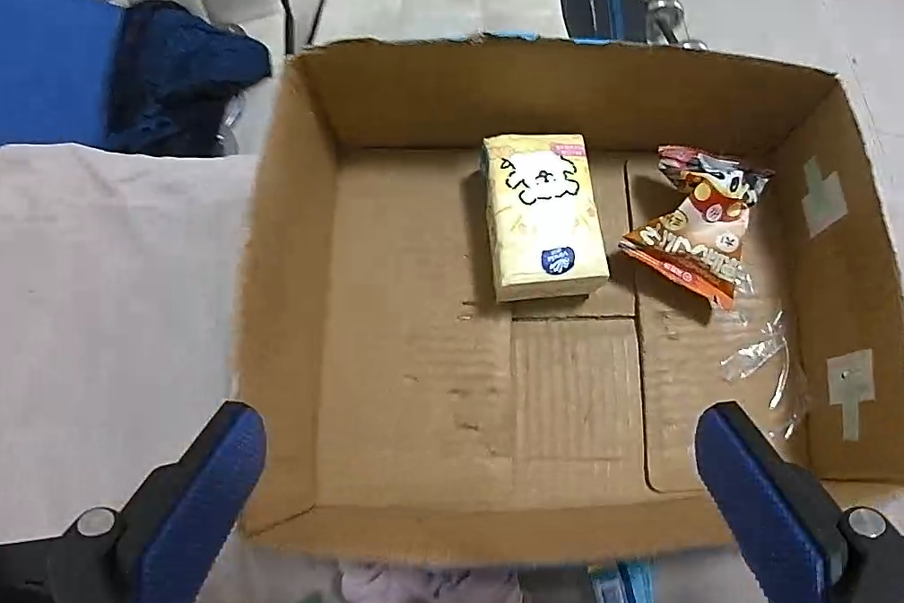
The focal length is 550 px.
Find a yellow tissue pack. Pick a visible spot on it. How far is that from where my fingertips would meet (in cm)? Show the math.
Where the fingertips would meet: at (478, 384), depth ≈ 13.1 cm
Yellow tissue pack: at (543, 217), depth ≈ 31.3 cm
Ahead = object depth - fingertip depth = 31.3 - 13.1 = 18.2 cm
Right of the fingertips ≈ 3.7 cm
Down from the fingertips ≈ -4.8 cm
Straight-line distance = sqrt(ahead^2 + right^2 + down^2) = sqrt(18.2^2 + 3.7^2 + (-4.8)^2) = 19.2 cm
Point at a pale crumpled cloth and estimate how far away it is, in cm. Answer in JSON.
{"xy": [430, 591], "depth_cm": 26.7}
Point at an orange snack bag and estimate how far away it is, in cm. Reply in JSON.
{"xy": [703, 226], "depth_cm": 31.6}
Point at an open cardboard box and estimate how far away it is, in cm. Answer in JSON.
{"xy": [286, 284], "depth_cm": 27.3}
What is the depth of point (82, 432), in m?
0.295
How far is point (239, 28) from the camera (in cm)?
79.0
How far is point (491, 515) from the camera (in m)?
0.284
